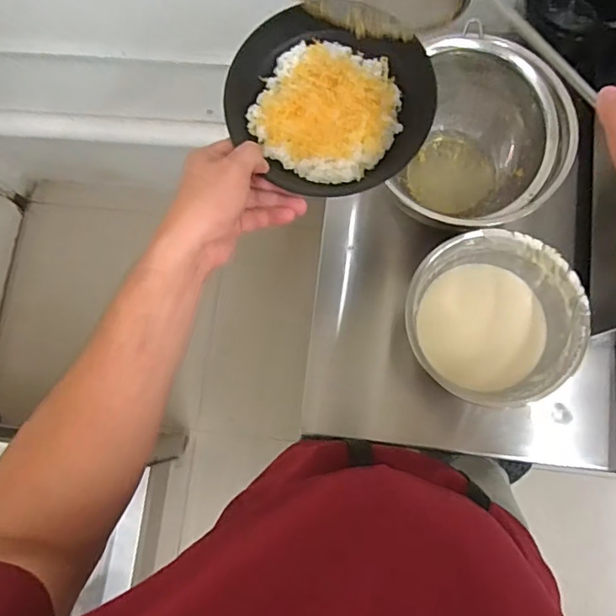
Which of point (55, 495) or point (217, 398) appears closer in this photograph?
point (55, 495)

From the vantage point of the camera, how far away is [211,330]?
1.349 m

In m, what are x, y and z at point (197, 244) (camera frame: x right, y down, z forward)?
(-0.083, -0.048, 0.407)

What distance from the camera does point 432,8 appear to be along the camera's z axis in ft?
1.374

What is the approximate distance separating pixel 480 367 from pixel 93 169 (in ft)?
4.184

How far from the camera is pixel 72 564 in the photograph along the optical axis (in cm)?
36.5

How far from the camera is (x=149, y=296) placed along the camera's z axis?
1.296 ft

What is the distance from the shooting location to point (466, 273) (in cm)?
63.6

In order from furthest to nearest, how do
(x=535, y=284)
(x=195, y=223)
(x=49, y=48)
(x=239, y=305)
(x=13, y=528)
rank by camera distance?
(x=239, y=305)
(x=49, y=48)
(x=535, y=284)
(x=195, y=223)
(x=13, y=528)

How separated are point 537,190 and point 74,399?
0.513m

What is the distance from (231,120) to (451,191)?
31.7 centimetres

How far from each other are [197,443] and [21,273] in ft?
2.269

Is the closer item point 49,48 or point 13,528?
point 13,528

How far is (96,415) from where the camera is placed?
375 millimetres

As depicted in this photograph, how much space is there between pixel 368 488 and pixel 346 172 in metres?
0.269

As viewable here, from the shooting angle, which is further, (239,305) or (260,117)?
(239,305)

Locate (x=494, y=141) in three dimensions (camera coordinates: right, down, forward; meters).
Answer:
(0.227, -0.202, 0.645)

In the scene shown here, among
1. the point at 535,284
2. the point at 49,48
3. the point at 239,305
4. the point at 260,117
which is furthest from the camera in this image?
the point at 239,305

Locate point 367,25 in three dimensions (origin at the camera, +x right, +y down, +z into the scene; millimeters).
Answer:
(50, -238, 450)

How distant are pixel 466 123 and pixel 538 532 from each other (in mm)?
1073

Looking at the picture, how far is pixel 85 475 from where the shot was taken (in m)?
0.366

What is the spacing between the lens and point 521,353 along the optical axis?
2.040 feet

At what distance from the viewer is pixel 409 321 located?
2.116 ft
